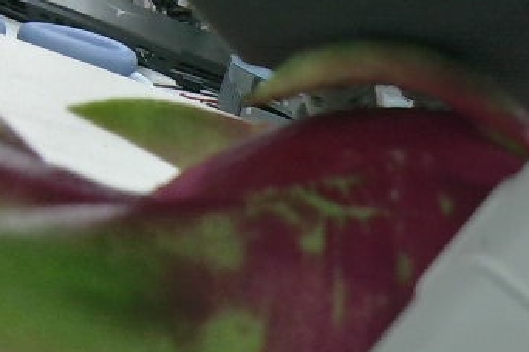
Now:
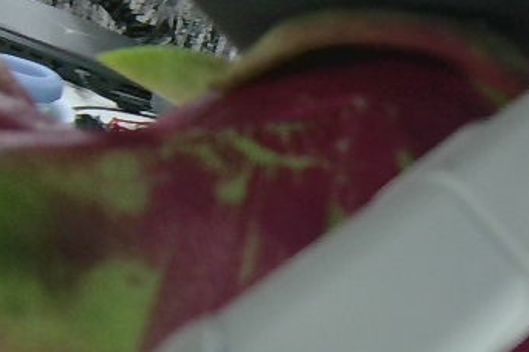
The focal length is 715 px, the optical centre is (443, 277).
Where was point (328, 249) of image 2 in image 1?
moved
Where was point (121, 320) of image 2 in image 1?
moved
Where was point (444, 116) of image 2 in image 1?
moved
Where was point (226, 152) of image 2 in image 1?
moved
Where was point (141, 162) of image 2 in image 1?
moved
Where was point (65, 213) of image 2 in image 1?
moved
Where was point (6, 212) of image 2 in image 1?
moved
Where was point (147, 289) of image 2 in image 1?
moved
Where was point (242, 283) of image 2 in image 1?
moved
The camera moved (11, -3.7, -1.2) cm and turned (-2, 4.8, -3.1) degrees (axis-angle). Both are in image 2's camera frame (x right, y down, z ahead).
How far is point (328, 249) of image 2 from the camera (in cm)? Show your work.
Match in image 1: it moved, so can't triangulate
Estimated depth ≈ 6.5 cm
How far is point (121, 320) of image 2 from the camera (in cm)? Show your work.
Match in image 1: it moved, so can't triangulate
Estimated depth ≈ 7.6 cm
